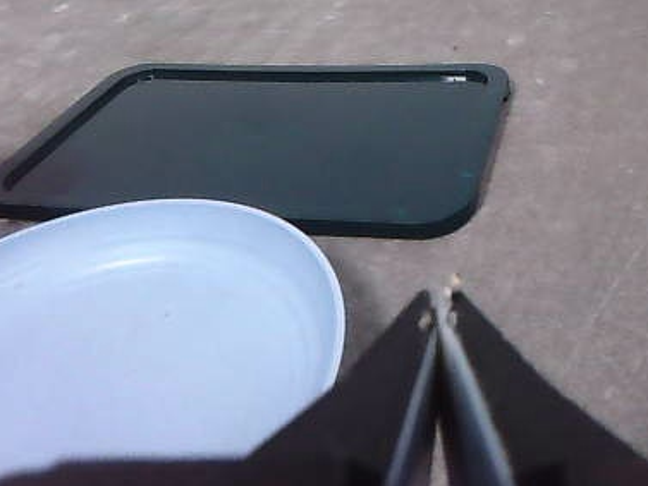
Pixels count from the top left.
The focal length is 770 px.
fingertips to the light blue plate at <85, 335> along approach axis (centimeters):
17
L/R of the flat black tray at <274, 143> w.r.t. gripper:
left
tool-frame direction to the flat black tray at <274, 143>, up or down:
down
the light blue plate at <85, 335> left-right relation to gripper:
left
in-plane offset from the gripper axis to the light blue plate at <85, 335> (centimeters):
left by 15, then down by 11
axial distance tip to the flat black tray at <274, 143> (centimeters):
30
